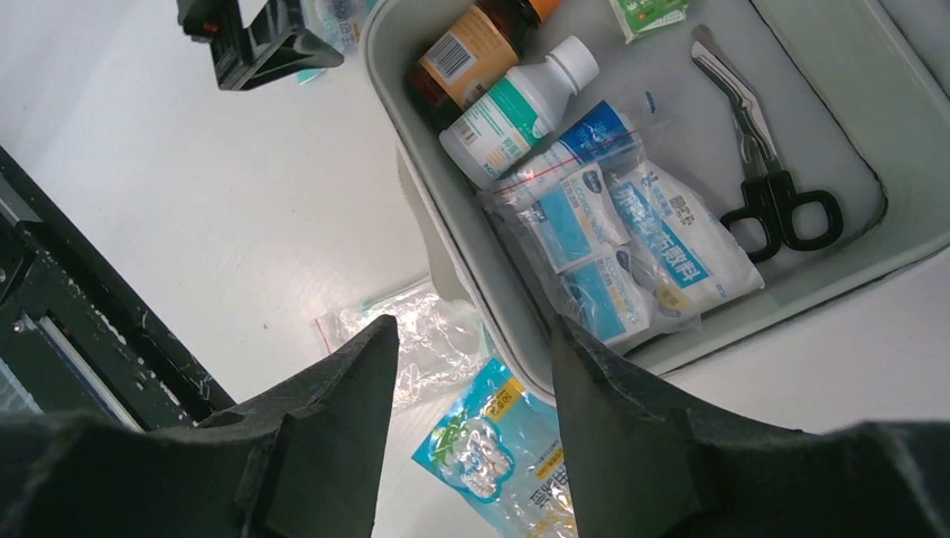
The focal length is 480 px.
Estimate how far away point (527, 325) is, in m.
0.281
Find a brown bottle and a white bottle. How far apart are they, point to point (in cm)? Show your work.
Brown bottle: pixel (469, 58), depth ≈ 28.8 cm
White bottle: pixel (515, 112), depth ≈ 27.8 cm
Offset in the image plane ≈ 4.5 cm
Depth offset = 28.8 − 27.8 = 1.0 cm
Straight-line distance = √(offset in the image plane² + depth offset²) = √(4.5² + 1.0²) = 4.6 cm
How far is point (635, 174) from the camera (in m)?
0.280
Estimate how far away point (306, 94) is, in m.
0.378
